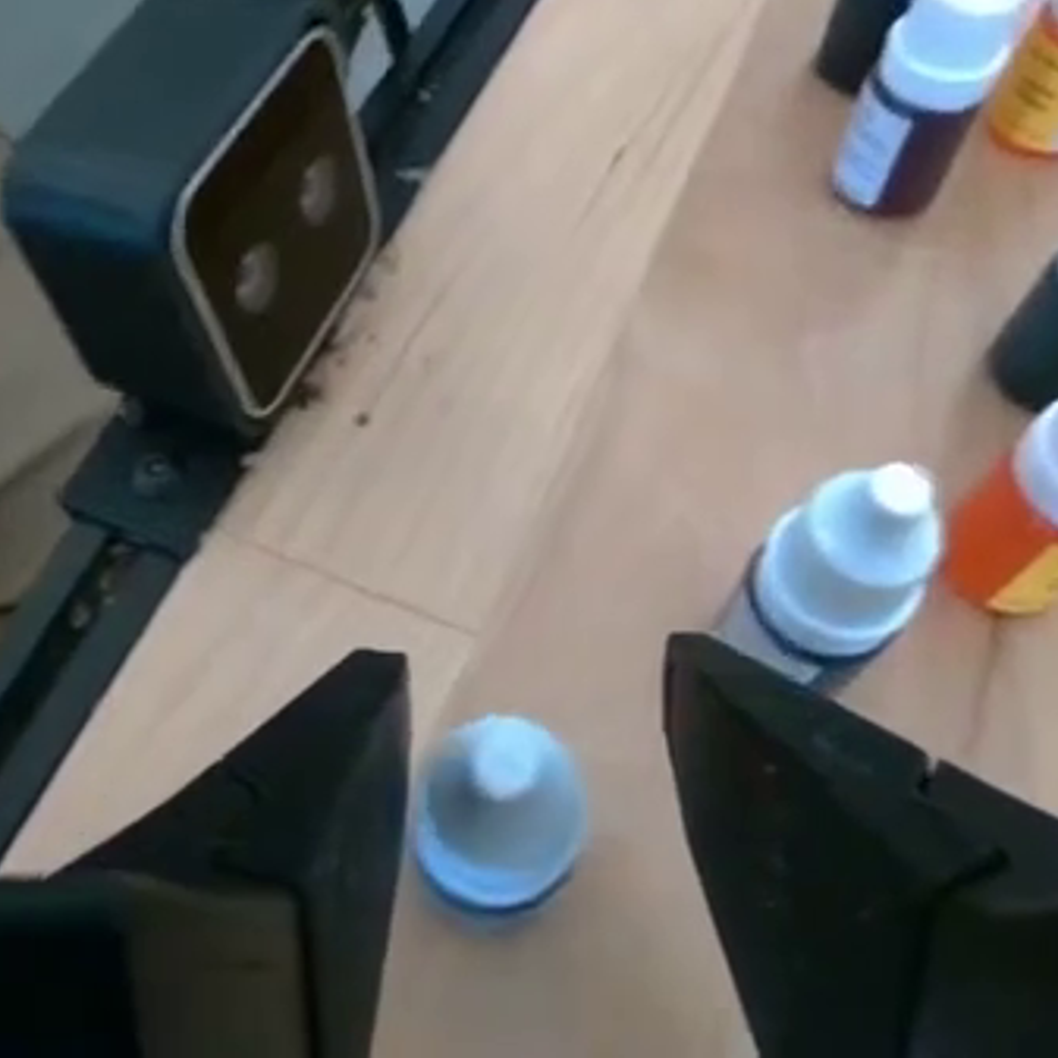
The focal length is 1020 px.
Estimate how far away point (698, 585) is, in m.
0.15
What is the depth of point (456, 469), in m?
0.16
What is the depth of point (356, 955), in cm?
7.5
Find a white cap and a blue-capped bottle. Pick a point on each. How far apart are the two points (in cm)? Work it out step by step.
White cap: at (833, 569), depth ≈ 10.7 cm
Blue-capped bottle: at (500, 814), depth ≈ 9.5 cm
Offset across the image ≈ 4.2 cm
Depth offset = 10.7 − 9.5 = 1.2 cm
Total distance = √(offset across the image² + depth offset²) = √(4.2² + 1.2²) = 4.4 cm
